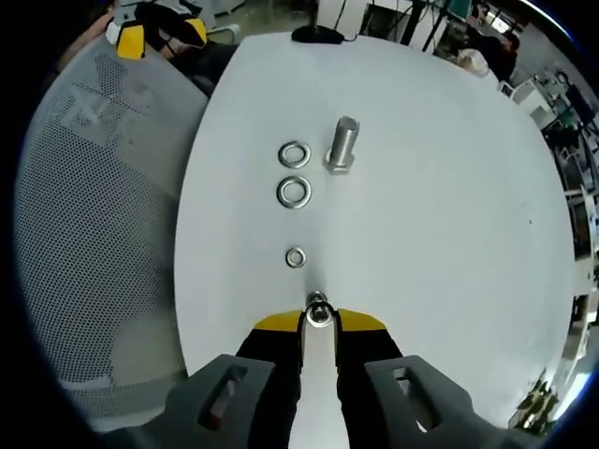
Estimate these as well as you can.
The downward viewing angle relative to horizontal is 76°.
